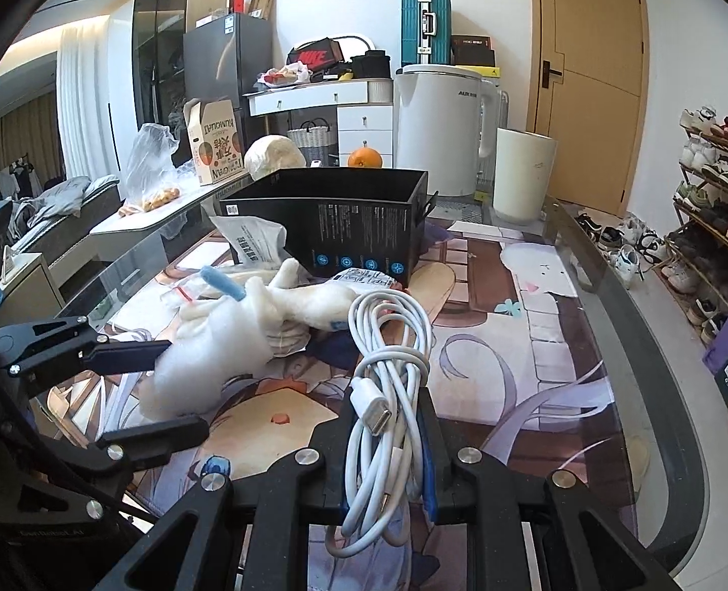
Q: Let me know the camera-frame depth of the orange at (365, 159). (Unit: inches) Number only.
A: 21.1
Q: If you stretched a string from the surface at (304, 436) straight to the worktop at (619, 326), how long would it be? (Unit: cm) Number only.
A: 27.7
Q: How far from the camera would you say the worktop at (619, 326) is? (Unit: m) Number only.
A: 0.212
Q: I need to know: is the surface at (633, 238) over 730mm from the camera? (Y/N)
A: Y
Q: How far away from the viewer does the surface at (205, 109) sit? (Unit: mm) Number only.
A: 891
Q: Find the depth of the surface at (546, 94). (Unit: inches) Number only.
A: 60.7
